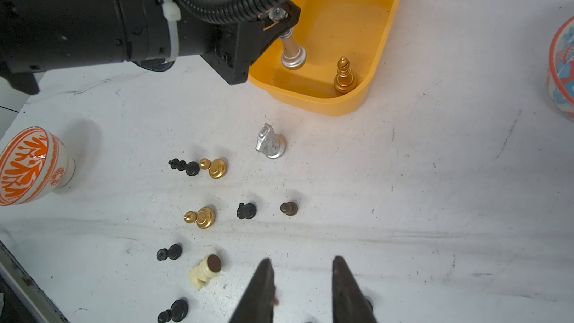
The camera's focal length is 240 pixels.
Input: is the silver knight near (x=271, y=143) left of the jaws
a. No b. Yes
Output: b
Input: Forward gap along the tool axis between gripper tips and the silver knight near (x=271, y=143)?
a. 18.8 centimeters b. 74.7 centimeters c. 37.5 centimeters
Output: a
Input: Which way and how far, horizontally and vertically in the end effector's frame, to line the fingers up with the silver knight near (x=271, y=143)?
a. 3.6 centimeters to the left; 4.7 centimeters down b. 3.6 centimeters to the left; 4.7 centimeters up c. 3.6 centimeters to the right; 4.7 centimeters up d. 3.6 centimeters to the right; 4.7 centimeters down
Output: a
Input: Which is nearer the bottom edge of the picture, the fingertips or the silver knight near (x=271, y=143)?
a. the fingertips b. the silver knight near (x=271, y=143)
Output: a
